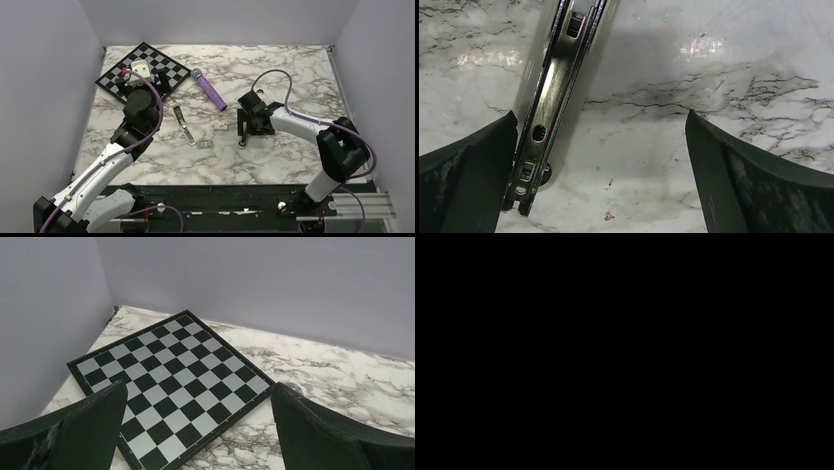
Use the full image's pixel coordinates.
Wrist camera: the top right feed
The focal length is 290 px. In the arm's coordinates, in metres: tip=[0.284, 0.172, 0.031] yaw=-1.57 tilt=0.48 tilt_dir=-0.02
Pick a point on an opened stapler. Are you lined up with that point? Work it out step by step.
Opened stapler: pixel (570, 51)
Where the gripper would land: (601, 106)
Offset right in the picture ≈ -0.012 m
Offset up in the picture ≈ 0.040 m
Picture right, in the arm's axes = (cos(yaw), sin(yaw)) = (cos(-1.57), sin(-1.57)) = (0.001, -1.000)
Picture up, in the arm's axes = (-sin(yaw), cos(yaw)) = (1.000, 0.001)
Move = offset right · picture right + offset up · picture up = -0.012 · (0.001, -1.000) + 0.040 · (1.000, 0.001) = (0.040, 0.012) m
Goal = tip + move = (0.284, 0.172) + (0.040, 0.012) = (0.324, 0.184) m
Distance to move = √(0.040² + 0.012²) = 0.042 m
Lined up (within 0.02 m)? 0.042 ≥ 0.02, so no
